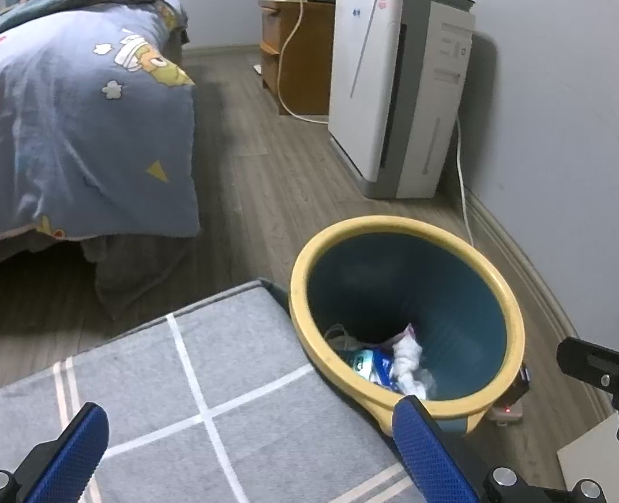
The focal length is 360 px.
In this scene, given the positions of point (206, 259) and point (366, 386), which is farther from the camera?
point (206, 259)

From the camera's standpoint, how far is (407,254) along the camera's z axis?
45.5 centimetres

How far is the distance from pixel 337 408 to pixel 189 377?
0.13 meters

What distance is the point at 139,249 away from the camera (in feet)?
1.96

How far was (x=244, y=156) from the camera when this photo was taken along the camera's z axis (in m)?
1.10

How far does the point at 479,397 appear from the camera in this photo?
0.873 feet

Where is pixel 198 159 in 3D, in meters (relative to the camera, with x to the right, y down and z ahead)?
(-0.341, -0.300, 1.065)

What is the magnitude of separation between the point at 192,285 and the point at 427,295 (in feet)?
1.45

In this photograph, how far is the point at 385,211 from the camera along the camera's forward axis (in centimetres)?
93.3

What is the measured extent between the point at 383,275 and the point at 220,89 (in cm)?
158.0

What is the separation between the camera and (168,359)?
30.0 cm

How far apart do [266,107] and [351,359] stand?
1.30 m

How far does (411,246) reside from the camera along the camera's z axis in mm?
448

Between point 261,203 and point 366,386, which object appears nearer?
point 366,386

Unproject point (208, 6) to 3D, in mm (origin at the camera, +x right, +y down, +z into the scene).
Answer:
(-691, -2011, 2284)

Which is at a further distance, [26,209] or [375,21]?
[375,21]

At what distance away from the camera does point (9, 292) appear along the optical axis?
23.62 inches

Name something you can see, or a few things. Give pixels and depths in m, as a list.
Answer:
- bin (506, 299): 0.362 m
- grey checked cushion (194, 478): 0.224 m
